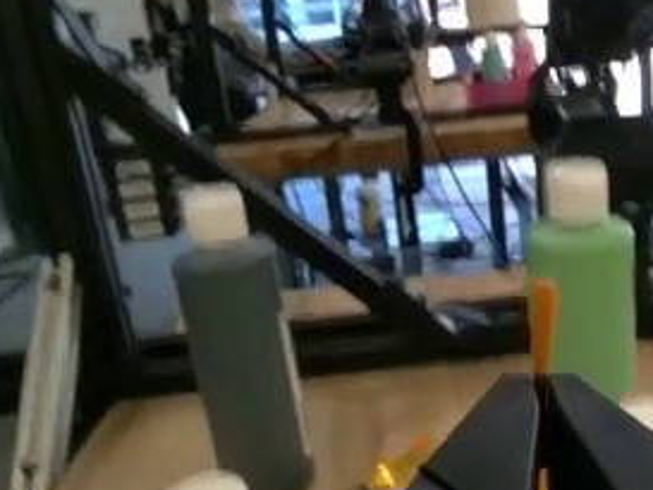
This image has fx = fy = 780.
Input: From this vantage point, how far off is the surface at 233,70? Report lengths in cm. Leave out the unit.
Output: 164.5
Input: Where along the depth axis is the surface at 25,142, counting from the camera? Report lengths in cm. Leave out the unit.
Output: 50.8
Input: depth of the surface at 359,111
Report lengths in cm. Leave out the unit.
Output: 161.5
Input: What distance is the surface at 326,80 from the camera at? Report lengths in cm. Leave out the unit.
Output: 185.4
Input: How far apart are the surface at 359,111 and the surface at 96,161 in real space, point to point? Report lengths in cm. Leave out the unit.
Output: 112.7
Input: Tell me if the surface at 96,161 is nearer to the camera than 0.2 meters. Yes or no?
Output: no
